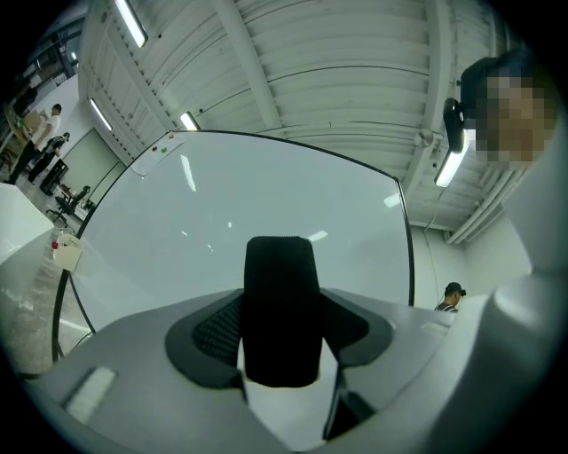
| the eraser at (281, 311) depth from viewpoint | 0.091 m. |
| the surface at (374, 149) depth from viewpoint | 1.167 m. |
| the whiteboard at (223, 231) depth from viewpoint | 0.269 m. |
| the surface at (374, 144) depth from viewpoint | 1.123 m. |
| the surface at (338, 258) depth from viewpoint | 0.258 m. |
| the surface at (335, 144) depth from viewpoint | 1.307 m. |
